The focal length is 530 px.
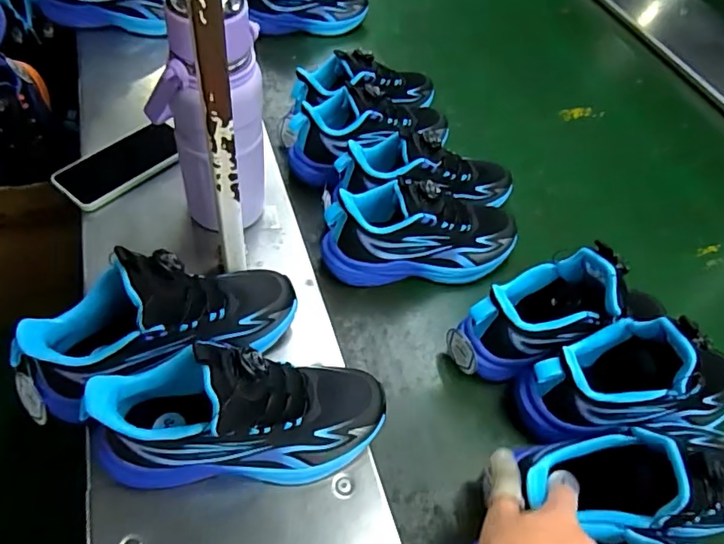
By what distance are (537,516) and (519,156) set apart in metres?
0.557

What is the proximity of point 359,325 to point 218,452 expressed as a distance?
0.743ft

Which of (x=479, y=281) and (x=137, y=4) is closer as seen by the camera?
(x=479, y=281)

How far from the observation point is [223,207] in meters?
0.476

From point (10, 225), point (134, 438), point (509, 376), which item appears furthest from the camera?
point (10, 225)

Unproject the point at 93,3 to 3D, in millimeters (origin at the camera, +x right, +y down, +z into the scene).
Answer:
(-402, -402, 793)

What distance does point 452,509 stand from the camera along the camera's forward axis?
1.556 ft

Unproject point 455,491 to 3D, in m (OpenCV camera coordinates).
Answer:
(0.084, 0.199, 0.484)

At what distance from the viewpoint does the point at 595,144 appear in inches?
33.09

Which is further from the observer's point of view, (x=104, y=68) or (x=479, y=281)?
(x=104, y=68)

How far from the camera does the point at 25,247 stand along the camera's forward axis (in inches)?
38.97

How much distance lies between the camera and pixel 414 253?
595mm

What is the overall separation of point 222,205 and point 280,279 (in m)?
0.095

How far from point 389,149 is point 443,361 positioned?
26.4cm

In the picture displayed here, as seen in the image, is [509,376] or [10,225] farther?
[10,225]

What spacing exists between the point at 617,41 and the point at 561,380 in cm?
83.5

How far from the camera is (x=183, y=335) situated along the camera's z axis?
1.461 ft

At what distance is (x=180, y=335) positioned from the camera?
1.455 feet

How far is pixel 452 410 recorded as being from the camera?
0.533 metres

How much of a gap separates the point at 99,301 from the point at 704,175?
88.4 cm

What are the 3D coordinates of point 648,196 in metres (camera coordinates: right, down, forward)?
(0.439, -0.115, 0.826)

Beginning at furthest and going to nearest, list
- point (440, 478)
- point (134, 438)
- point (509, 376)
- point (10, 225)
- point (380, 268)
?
point (10, 225) > point (380, 268) > point (509, 376) > point (440, 478) > point (134, 438)

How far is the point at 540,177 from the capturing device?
77.6 cm
